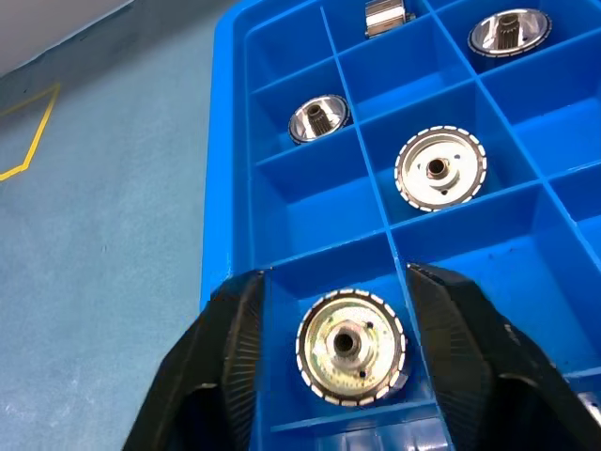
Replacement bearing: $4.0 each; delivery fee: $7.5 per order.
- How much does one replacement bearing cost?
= One replacement bearing costs $4.0.
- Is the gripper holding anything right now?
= The jaws are open on either side of a round metal part, and they don't seem to be gripping it yet.
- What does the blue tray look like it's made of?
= It looks like it's made of plastic.
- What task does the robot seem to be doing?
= It seems to be picking or placing round parts in a divided tray.
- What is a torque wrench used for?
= It is used to tighten a bolt or nut to a set amount of torque.
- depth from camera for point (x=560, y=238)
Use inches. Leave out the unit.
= 5.1
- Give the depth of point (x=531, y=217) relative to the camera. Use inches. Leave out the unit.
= 5.8
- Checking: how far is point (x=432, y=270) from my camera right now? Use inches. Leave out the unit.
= 3.7
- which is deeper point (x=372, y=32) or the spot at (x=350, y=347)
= point (x=372, y=32)
